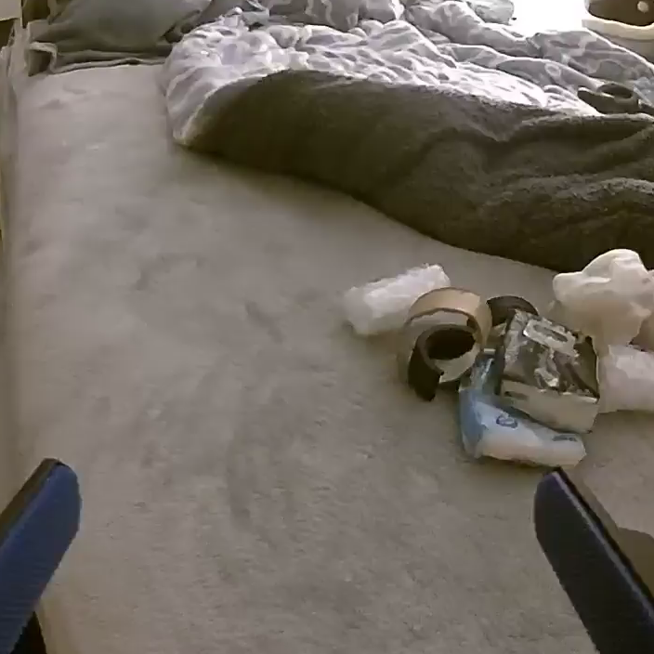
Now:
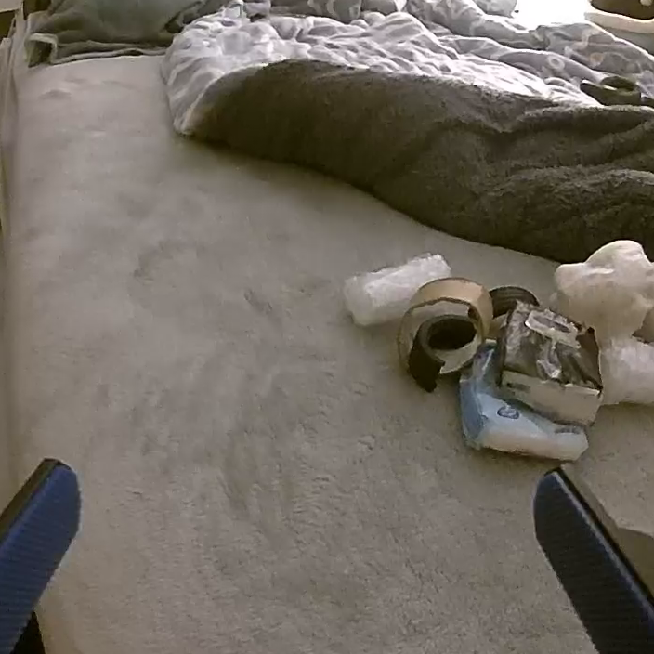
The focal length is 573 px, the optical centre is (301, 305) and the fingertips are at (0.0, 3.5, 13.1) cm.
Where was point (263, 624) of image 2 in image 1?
[265, 631]
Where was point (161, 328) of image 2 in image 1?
[160, 340]
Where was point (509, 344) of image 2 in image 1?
[508, 353]
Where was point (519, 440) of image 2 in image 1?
[517, 448]
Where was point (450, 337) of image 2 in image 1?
[448, 347]
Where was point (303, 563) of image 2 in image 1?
[304, 571]
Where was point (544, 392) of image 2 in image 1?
[542, 400]
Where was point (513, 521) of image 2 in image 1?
[510, 527]
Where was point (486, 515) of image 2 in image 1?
[484, 521]
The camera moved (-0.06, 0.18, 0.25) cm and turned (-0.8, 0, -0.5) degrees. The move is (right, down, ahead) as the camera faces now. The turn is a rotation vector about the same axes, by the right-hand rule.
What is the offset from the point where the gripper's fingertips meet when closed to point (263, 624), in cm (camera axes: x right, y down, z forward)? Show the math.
Same point in image 1: (265, 631)
Lens distortion: too large to triangulate
Depth by eye ≈ 18.1 cm
Right of the camera ≈ -1.4 cm
Down from the camera ≈ 11.4 cm
From the fingertips = (right, down, depth) - fingertips = (-1.4, 11.4, 18.1) - (0.0, 3.5, 13.1) = (-1.4, 7.9, 5.0) cm
Between the fingers? no
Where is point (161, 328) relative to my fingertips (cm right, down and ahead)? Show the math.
Same point in image 1: (160, 340)
Lens distortion: small
With the camera's turn undone = (160, 340) rotated by (0.8, 0, 0.5) degrees = (160, 331)
Shift in y = 331 - 328 = 3 px, too small to triangulate
Depth by eye ≈ 32.4 cm
Right of the camera ≈ -8.1 cm
Down from the camera ≈ 1.3 cm
From the fingertips = (right, down, depth) - fingertips = (-8.1, 1.3, 32.4) - (0.0, 3.5, 13.1) = (-8.1, -2.2, 19.3) cm
Between the fingers? no
